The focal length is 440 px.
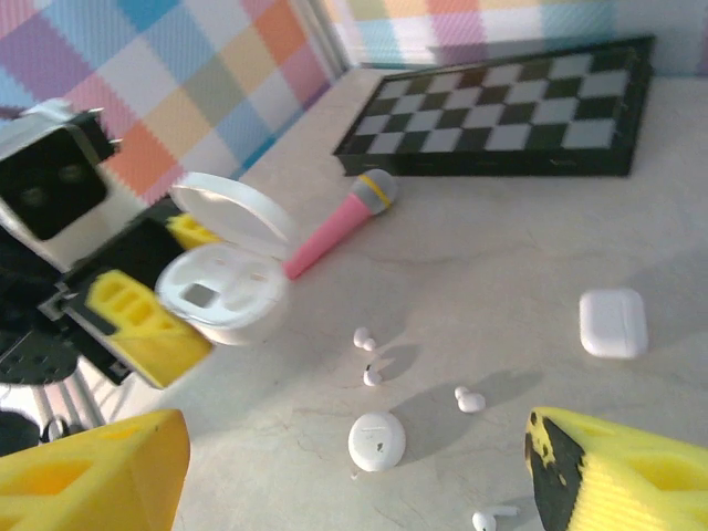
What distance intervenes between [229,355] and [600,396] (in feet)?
1.256

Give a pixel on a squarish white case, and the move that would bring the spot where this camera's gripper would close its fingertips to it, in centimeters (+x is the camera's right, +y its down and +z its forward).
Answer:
[612,322], offset (20.1, 0.8, 23.8)

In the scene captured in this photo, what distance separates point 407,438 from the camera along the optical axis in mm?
367

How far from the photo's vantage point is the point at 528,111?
1.605 ft

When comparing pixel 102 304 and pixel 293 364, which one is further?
pixel 293 364

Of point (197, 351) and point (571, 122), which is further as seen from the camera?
point (571, 122)

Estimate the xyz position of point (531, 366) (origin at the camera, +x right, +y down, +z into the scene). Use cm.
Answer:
(15.1, 8.3, 35.9)

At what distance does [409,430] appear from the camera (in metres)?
0.370

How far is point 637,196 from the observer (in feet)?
1.350

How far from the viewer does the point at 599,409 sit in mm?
318

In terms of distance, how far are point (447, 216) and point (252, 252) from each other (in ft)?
1.178

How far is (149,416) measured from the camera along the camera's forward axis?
0.085 m

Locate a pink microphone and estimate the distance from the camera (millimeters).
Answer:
[339, 225], 533 millimeters

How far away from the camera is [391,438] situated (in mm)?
352

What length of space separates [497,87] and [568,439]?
1.803 ft

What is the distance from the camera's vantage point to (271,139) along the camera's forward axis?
85.7 centimetres

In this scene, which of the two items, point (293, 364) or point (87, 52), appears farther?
point (87, 52)

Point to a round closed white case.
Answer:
[376, 439]

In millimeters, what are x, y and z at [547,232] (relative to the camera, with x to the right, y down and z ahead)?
(197, -34, 431)

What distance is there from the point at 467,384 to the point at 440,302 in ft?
0.296
